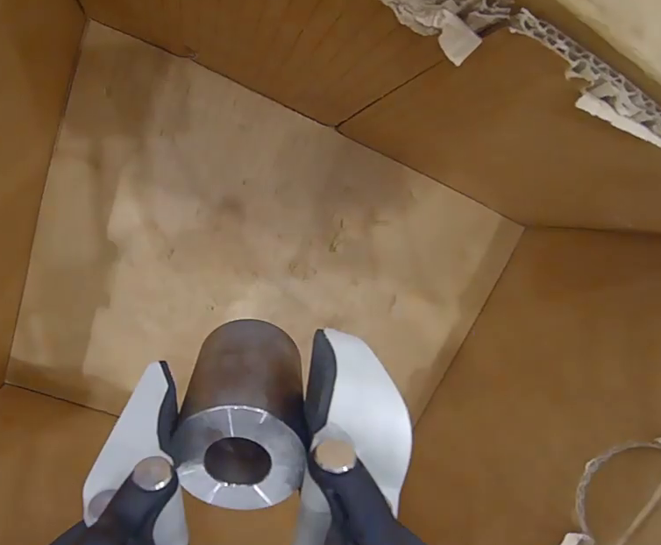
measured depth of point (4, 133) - 17.4 centimeters
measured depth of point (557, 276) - 27.8 centimeters
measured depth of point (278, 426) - 10.1 centimeters
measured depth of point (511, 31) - 13.3 centimeters
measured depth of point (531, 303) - 28.7 centimeters
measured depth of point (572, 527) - 19.8 centimeters
